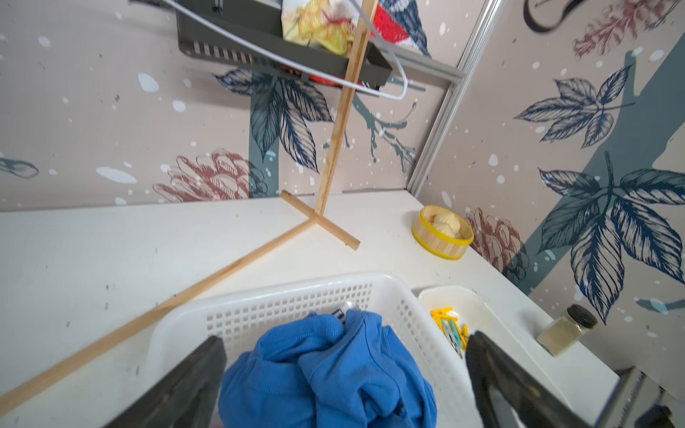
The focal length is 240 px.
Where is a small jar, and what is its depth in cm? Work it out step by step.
Position in the image: (563, 329)
Edge pixels: (546, 350), (588, 310)
Apparent size = √((588 - 546)² + (350 - 310)²) = 58 px
Real size ≈ 11.2 cm
Depth = focal length × real size / apparent size = 240 × 11.2 / 58 = 46.3 cm
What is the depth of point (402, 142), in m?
0.921
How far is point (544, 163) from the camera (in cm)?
65.1
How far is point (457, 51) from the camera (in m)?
0.771
